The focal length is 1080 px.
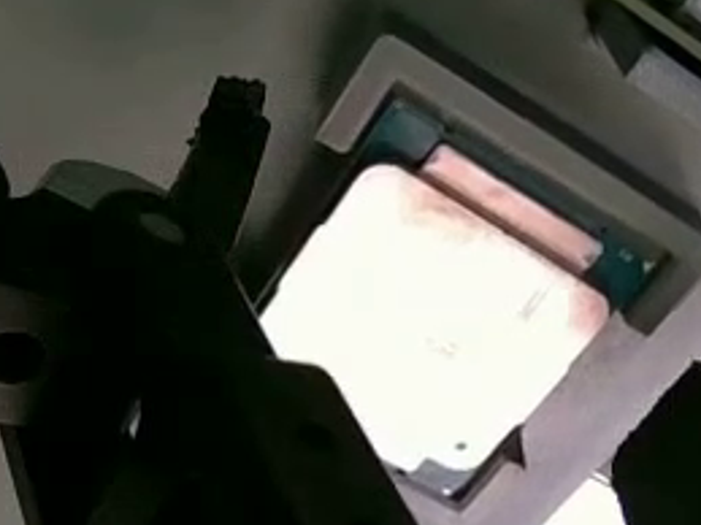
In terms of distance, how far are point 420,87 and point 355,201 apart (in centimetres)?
1.8

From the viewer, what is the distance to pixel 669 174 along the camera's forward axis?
15.9 cm

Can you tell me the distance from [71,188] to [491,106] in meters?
0.058

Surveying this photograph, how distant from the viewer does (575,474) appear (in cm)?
18.7

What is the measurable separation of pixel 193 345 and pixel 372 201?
5.8 centimetres

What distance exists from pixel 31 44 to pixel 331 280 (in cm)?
5.4

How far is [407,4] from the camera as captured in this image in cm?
15.1

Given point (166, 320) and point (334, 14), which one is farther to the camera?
point (334, 14)

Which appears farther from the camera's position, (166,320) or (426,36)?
(426,36)

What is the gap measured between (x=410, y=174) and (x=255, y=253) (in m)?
0.033

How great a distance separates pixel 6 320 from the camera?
10.4 cm

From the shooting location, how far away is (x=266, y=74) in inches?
6.15

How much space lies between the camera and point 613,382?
177 millimetres

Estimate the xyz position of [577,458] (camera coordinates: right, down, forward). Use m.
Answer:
(0.040, 0.034, 0.185)

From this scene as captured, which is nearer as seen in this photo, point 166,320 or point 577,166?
point 166,320

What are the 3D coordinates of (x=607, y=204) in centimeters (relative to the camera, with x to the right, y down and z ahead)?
(3.6, -0.8, 15.1)

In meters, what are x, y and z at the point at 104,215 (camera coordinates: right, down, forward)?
(-0.025, -0.005, 0.110)

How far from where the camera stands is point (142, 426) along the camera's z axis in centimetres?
9.9

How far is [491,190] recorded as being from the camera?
0.150 m

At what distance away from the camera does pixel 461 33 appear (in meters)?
0.152

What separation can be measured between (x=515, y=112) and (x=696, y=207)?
1.41 inches
